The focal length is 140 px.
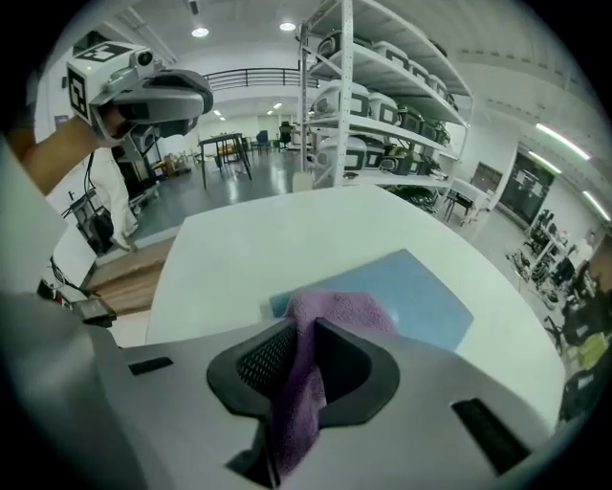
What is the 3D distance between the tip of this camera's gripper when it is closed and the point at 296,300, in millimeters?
14

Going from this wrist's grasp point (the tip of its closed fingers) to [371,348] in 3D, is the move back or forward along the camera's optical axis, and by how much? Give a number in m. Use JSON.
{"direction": "back", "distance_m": 0.043}

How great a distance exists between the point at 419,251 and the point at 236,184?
270.8 cm

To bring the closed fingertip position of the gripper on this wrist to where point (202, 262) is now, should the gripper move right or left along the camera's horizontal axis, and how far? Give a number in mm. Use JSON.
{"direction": "left", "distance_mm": 156}

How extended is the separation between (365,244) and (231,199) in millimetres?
2074

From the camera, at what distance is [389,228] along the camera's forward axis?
0.858ft

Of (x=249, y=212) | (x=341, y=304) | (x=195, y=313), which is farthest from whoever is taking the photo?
(x=249, y=212)

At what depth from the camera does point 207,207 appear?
1701mm

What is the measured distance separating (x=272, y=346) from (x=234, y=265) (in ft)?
0.501

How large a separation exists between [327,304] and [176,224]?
212.9 cm

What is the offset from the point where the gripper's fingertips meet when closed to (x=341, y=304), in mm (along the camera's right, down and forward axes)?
(38, -4, 12)

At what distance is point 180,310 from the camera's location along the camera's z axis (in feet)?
0.458

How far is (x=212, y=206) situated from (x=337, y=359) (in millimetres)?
2157

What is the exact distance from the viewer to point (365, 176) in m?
0.928

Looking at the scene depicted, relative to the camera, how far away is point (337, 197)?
36.7 cm

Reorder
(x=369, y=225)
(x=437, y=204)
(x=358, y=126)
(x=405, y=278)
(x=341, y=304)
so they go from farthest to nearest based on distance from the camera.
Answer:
(x=437, y=204) > (x=358, y=126) > (x=369, y=225) > (x=405, y=278) > (x=341, y=304)

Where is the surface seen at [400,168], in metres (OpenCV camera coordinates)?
(0.840, -0.706, 1.055)

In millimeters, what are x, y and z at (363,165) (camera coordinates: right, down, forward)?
(440, -629, 960)

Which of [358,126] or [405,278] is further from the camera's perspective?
[358,126]

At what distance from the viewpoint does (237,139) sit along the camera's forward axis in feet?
6.197

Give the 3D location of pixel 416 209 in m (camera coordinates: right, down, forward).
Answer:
(0.301, -0.107, 0.330)

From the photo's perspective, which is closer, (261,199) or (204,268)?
(204,268)

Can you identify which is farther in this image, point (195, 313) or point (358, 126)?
point (358, 126)

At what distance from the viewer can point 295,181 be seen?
46.16 inches

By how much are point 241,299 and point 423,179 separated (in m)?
1.911

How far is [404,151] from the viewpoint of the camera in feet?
3.260

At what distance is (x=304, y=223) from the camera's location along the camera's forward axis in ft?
0.896
